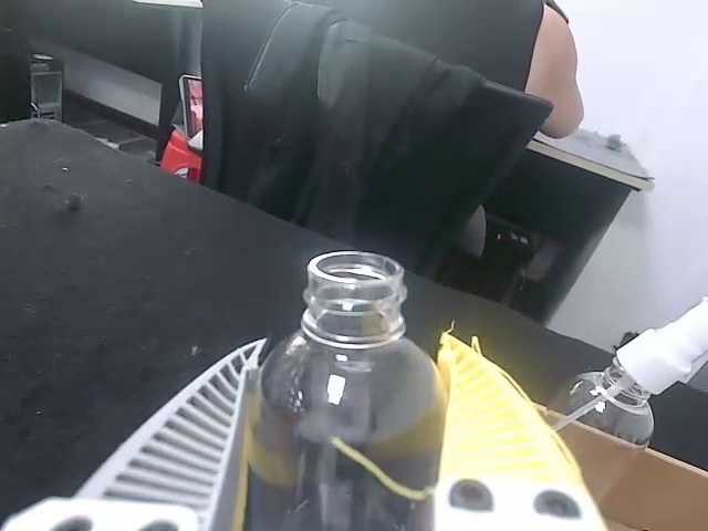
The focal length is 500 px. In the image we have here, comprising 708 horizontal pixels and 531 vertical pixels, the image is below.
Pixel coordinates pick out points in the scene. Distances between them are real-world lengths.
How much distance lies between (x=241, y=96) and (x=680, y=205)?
1.26 m

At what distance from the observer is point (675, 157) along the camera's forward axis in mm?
1355

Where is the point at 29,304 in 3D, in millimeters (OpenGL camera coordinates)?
(-188, -28, -304)

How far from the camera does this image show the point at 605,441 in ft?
0.73

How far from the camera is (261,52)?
657 mm

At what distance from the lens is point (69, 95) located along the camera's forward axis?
77.12 inches

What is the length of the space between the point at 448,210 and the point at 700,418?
38.2 cm

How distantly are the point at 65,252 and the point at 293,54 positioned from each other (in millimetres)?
397

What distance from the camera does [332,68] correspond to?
0.62 m

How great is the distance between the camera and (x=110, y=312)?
0.32m

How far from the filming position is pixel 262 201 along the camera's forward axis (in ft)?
2.36

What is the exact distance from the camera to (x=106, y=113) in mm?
1939

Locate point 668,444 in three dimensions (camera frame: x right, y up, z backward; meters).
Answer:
(0.246, -0.138, -0.375)

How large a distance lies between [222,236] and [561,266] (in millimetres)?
1284

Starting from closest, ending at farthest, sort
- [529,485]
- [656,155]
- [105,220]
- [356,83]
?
[529,485] → [105,220] → [356,83] → [656,155]

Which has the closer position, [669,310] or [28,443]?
[28,443]

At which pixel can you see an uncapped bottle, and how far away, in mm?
(354, 321), 102 mm

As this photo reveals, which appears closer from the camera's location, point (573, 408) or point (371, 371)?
point (371, 371)
